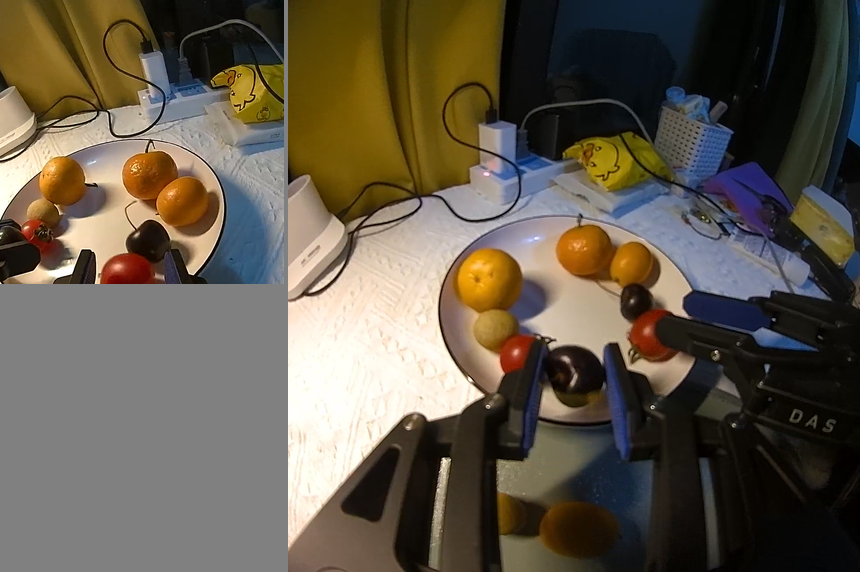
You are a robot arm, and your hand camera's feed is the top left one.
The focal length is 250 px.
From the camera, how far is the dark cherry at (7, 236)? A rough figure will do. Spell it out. Twelve centimetres.
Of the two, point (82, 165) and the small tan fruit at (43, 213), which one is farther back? Point (82, 165).
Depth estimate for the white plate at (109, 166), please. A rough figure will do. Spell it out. Twenty-four centimetres.
